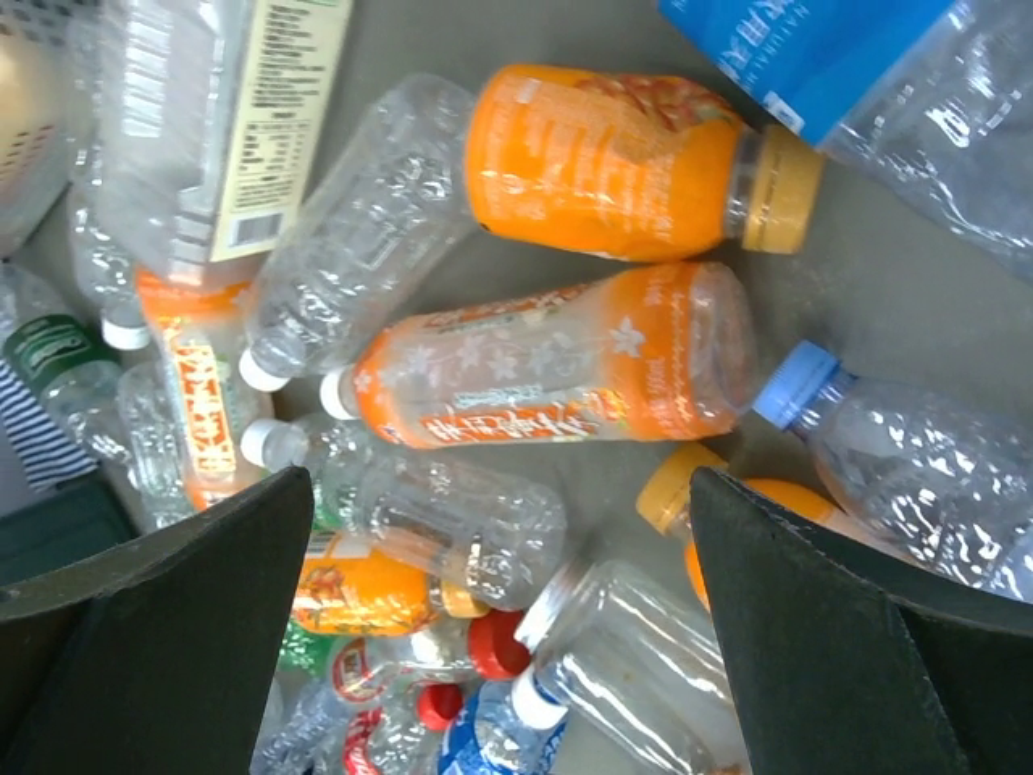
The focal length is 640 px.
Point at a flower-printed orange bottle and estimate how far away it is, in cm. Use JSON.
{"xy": [639, 356], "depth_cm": 21.5}
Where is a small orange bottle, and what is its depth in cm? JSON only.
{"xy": [357, 590], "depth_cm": 35.5}
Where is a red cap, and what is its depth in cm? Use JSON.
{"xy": [501, 657], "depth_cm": 34.8}
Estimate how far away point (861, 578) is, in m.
0.083
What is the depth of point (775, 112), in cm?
17.6
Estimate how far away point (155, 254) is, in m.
0.313
